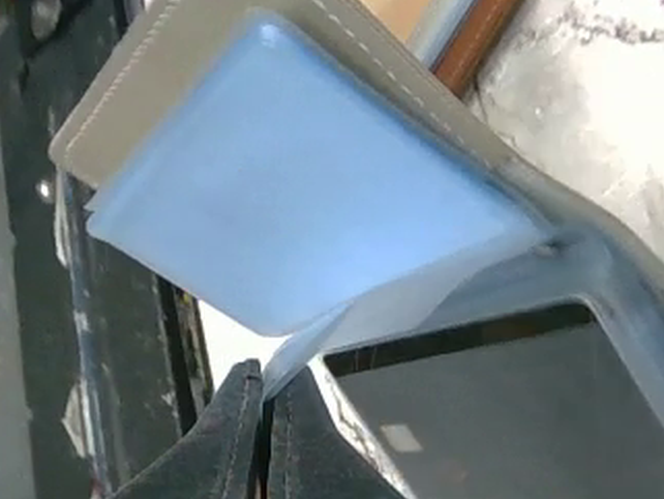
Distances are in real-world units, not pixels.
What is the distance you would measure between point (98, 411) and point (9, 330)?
0.350ft

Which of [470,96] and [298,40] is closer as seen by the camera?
[298,40]

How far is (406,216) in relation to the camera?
0.136 meters

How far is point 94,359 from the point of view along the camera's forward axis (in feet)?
1.259

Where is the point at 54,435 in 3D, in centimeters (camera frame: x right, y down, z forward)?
(-13.8, 9.3, 39.7)

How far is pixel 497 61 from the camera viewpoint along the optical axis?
0.244 m

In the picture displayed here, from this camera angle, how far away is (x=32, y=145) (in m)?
0.453

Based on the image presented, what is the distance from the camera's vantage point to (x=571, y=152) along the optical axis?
0.223m

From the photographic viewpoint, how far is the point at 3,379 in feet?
1.459

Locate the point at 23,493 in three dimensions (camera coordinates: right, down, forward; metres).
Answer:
(-0.161, 0.127, 0.413)

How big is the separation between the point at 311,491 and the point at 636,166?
0.505ft

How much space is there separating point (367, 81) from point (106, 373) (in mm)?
284

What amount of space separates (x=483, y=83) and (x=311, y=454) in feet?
0.566

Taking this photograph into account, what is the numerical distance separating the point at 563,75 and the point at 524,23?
22 millimetres

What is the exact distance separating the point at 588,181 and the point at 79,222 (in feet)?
0.899

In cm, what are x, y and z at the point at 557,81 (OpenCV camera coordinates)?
(6.3, -4.6, 22.9)

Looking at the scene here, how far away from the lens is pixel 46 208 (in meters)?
0.432

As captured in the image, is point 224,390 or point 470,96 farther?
point 470,96

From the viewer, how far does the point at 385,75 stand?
0.128m

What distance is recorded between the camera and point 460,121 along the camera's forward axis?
12.8cm
